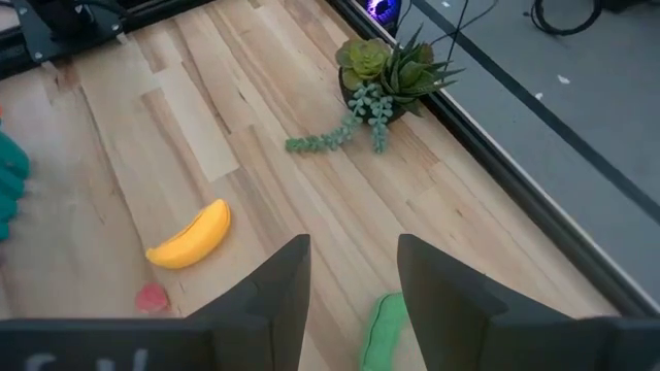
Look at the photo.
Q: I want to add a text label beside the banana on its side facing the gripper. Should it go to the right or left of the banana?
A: right
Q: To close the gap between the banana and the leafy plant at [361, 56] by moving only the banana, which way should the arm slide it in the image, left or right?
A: right
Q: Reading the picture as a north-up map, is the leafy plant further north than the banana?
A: yes
